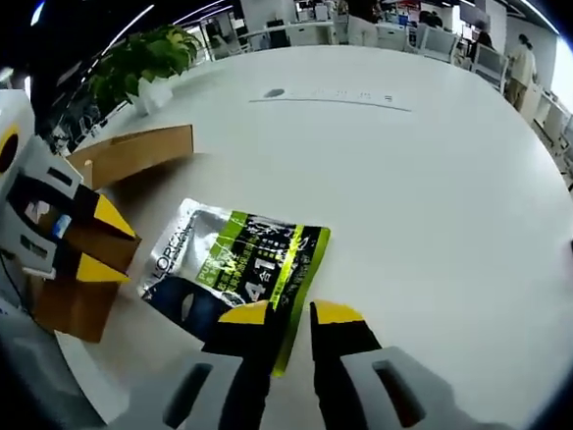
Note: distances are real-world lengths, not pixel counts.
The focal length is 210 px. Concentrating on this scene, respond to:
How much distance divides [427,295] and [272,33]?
16.282ft

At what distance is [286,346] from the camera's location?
119 millimetres

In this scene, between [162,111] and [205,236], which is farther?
[162,111]

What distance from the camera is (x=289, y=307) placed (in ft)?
0.440

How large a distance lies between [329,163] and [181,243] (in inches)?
6.81

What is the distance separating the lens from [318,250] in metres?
0.153

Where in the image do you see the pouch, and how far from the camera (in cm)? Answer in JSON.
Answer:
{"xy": [238, 262], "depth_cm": 16.3}

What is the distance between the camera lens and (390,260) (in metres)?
0.143

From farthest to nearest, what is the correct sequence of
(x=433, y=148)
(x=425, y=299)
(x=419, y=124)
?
(x=419, y=124) → (x=433, y=148) → (x=425, y=299)

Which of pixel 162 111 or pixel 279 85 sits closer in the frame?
pixel 279 85

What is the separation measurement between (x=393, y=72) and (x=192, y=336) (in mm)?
609

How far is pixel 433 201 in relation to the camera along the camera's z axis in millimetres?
163

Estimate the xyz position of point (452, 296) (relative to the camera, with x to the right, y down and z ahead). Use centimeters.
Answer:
(12.9, 6.5, 11.3)

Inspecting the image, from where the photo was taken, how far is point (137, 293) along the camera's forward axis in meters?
0.162

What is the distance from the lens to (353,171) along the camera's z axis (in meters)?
0.200

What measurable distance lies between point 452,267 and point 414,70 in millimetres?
551

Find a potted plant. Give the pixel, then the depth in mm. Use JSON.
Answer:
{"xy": [142, 63], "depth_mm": 346}

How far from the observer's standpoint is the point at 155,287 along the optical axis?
0.525 feet

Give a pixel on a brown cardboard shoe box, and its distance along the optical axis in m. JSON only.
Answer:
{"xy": [132, 153], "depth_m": 0.161}

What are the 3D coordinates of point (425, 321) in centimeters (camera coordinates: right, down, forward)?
(10.0, 7.8, 11.0)
